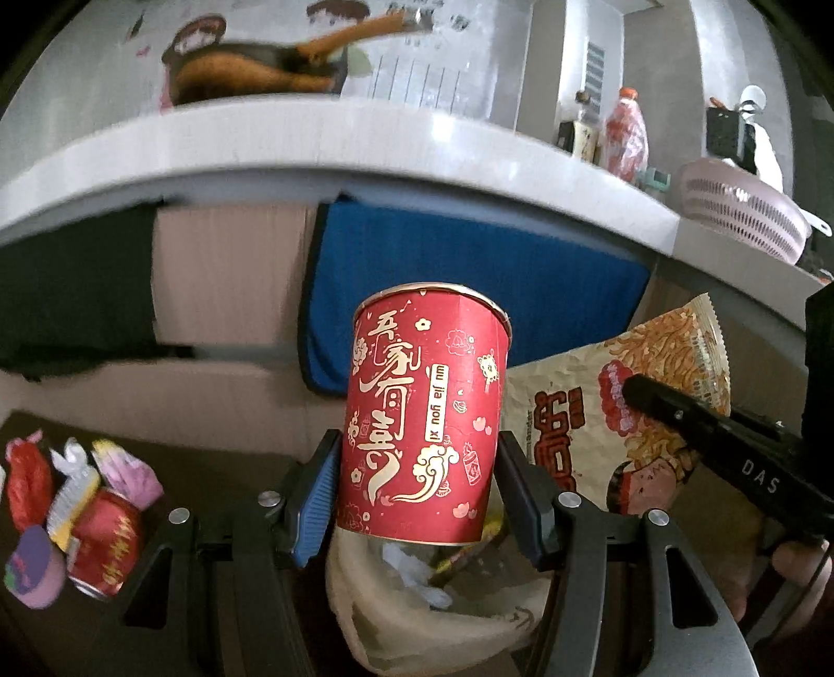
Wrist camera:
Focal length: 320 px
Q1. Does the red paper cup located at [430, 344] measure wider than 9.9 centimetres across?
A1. no

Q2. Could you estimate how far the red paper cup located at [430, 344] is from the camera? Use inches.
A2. about 3.8 inches

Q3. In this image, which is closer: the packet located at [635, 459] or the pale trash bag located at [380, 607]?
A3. the packet

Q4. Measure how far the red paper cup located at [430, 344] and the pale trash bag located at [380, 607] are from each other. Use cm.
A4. about 22.0 centimetres

